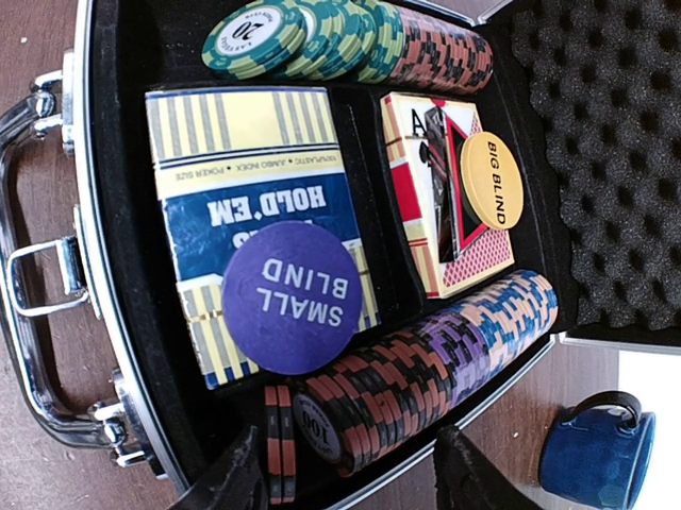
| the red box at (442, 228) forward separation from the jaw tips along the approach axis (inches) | 3.0 |
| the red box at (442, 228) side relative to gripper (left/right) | right |
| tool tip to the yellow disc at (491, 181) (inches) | 4.9 |
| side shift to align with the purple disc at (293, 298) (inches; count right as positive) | -0.7 |
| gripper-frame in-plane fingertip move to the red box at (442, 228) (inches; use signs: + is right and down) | (1.5, -1.4) |
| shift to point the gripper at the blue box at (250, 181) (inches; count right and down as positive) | (-1.2, -2.5) |
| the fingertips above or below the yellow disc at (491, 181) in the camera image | below |
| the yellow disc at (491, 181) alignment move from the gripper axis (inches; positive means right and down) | (2.5, -2.2) |
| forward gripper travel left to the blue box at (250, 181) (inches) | 1.7 |
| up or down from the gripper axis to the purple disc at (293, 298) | up |
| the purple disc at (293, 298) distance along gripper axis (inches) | 1.1 |
